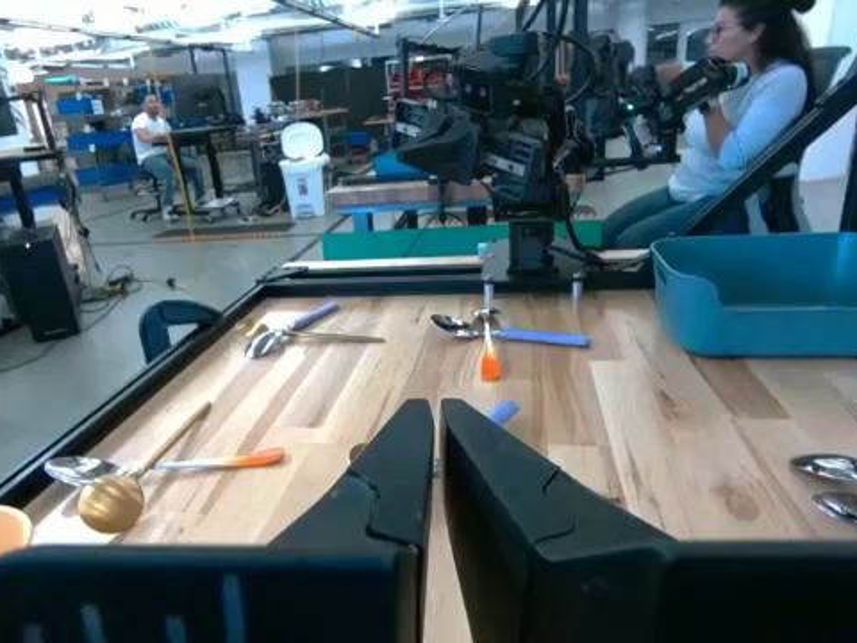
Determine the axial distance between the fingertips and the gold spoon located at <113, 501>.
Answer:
roughly 22.1 cm
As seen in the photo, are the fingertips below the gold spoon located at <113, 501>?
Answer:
no
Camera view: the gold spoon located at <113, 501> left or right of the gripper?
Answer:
left
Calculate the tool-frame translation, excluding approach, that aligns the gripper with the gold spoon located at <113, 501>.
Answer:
left: 19.0 cm, down: 18.3 cm
